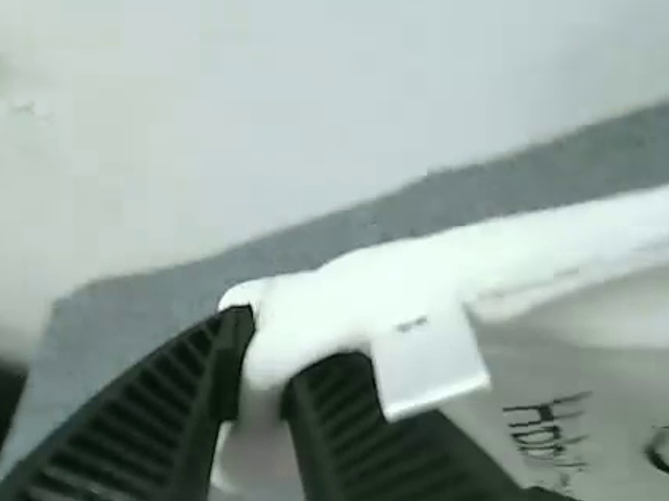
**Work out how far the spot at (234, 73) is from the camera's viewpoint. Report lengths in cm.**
49.3

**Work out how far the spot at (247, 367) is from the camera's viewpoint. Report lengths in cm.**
12.1

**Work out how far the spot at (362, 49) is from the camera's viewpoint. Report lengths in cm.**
47.8

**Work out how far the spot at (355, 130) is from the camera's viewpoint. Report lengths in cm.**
52.6

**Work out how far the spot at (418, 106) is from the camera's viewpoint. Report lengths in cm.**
50.9

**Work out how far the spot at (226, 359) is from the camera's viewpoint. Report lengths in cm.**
11.9

